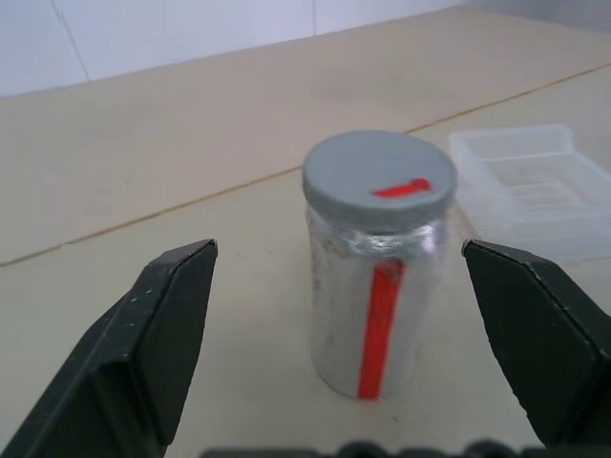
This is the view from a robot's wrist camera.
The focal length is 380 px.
Prompt: Could you check if the spot at pixel 561,176 is closer to the camera than 600 millimeters?
Response: Yes.

Prompt: is the spot at pixel 382,380 further away than 300 millimeters from cam
Response: No.

Prompt: For the log: distance between the spot at pixel 560,323 and the spot at pixel 563,440? Reply in plain English.
Response: Best guess: 21 millimeters.

Prompt: Which is nearer to us in this shot, the spot at pixel 560,323 or the spot at pixel 402,401? Reply in plain English.
Response: The spot at pixel 560,323, I think.

Prompt: distance camera the spot at pixel 563,440
Reply in plain English.
Response: 66 millimeters.

Prompt: What distance separates the spot at pixel 389,395 from the camera? Reply in plain English.
Response: About 172 millimeters.

Prompt: How far do you reckon the spot at pixel 402,401 is from the spot at pixel 382,380? Reply in plain English.
Response: About 16 millimeters.

Prompt: I want to know how far the spot at pixel 561,176 is from the spot at pixel 389,395. Reply in plain English.
Response: roughly 228 millimeters

